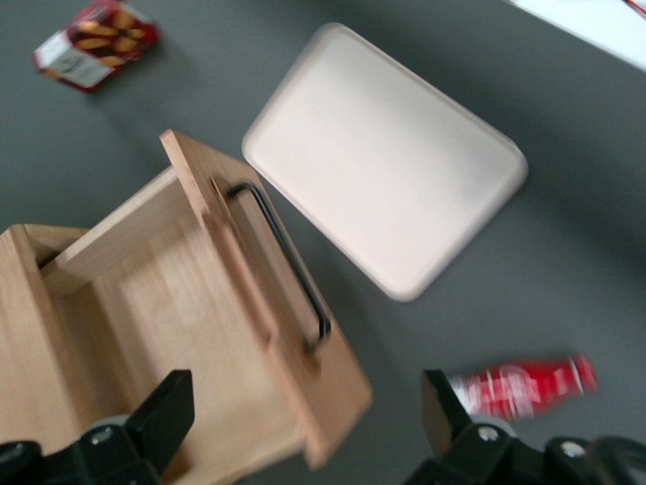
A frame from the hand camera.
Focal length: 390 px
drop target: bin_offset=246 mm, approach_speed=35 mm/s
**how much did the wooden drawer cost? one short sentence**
I can't tell its price from the photo.

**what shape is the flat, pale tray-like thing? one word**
Rectangular

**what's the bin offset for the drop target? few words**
246 mm

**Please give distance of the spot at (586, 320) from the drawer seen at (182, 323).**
50.1 cm

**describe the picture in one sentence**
An open wooden drawer with a black handle sits on a grey surface with a pale rectangular tray, a red can and a small red box, and black gripper parts show at the bottom edge.

